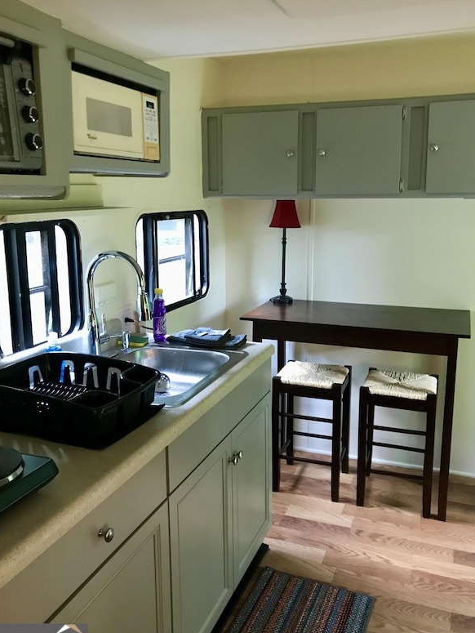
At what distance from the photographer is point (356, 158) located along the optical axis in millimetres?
2929

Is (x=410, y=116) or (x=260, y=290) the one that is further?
(x=260, y=290)

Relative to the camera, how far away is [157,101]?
1.84 meters

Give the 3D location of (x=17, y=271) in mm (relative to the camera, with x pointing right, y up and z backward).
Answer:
(-769, 157, -2012)

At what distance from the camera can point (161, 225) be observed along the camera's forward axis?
2.91 metres

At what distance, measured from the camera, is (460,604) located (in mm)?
2383

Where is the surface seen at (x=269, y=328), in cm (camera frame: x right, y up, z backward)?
(18, -7, -314)

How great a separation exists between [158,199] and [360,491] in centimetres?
186

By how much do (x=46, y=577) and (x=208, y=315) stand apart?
2342mm

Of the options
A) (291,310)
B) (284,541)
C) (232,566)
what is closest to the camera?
(232,566)

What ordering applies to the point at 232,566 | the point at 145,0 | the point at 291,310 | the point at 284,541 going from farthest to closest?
the point at 291,310 > the point at 284,541 > the point at 232,566 > the point at 145,0

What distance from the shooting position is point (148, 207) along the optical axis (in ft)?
8.94

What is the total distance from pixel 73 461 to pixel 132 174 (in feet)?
2.99

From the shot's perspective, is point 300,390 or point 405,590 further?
point 300,390

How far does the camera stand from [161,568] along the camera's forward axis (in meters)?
1.65

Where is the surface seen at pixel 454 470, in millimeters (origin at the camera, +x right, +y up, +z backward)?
(1296, -922, -3420)

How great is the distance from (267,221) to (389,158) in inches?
35.2

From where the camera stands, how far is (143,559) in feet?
5.09

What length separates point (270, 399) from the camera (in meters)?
2.53

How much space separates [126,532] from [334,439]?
5.92ft

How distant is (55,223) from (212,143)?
1314 mm

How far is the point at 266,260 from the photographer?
3.57 m

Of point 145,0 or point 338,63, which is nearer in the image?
point 145,0
